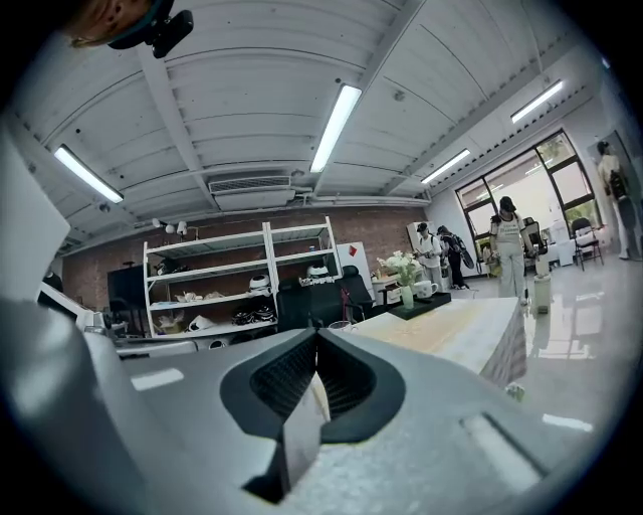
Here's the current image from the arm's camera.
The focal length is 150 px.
Determine whether pixel (x=199, y=223) is positioned at a distance of less than 4 meters from the camera.
a) Yes b) No
a) Yes
Check if pixel (x=286, y=305) is closer to camera than pixel (x=194, y=278).
a) Yes b) No
a) Yes
How far away from the viewer does pixel (x=344, y=147) sit?
a) 2.04 meters b) 5.41 meters c) 3.32 meters d) 1.25 meters
a) 2.04 meters
What is the distance between the camera and pixel (x=393, y=148)?
a) 2.14 meters b) 9.13 meters c) 4.41 meters
a) 2.14 meters
From the camera, how far is pixel (x=228, y=307)?
a) 2.27 meters b) 0.54 meters c) 1.10 meters
a) 2.27 meters
Tell me the distance between the camera and pixel (x=283, y=253).
a) 2.76 meters b) 1.38 meters c) 1.95 meters
a) 2.76 meters
Compute the norm of the vector from pixel (x=194, y=278) to pixel (x=283, y=253).
a) 5.96 meters b) 3.14 meters c) 1.66 meters
c) 1.66 meters
